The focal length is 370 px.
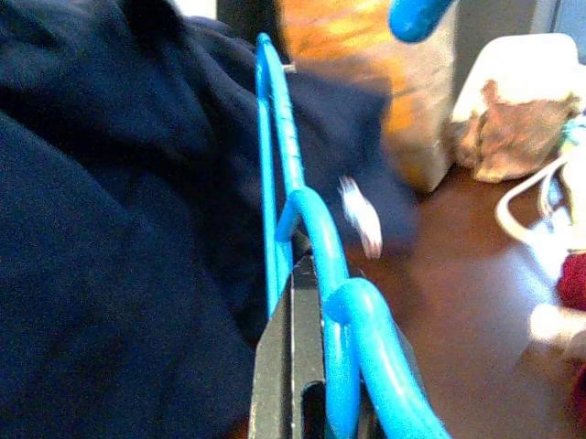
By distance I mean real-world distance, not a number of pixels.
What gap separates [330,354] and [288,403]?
1.0cm

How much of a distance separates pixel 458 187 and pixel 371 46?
0.668 ft

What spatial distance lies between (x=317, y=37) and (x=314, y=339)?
34.3 cm

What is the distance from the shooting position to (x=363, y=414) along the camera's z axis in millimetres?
62

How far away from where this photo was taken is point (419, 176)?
430 millimetres

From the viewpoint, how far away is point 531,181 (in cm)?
41.0

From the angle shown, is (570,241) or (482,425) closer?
(482,425)

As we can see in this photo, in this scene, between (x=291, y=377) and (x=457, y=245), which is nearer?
(x=291, y=377)

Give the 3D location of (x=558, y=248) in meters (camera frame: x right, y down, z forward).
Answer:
(0.237, 0.030, 0.332)

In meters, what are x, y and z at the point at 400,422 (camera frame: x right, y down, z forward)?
(0.015, 0.028, 0.051)

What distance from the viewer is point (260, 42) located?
0.17 meters

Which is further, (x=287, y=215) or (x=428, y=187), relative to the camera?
(x=428, y=187)

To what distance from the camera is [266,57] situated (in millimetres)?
163

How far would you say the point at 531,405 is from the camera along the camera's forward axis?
0.23 metres

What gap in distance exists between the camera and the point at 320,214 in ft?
0.28

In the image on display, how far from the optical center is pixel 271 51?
166mm

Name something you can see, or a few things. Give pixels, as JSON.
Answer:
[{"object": "blue hanger", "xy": [330, 266]}]

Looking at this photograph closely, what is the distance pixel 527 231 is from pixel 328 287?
36.5 centimetres
